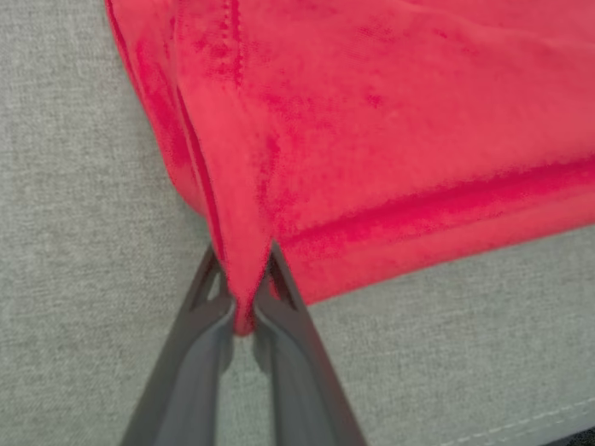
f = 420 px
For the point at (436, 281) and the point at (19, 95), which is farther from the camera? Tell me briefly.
The point at (436, 281), by depth.
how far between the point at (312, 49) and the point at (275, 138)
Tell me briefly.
roughly 3.5 centimetres
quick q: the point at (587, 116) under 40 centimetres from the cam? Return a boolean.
true
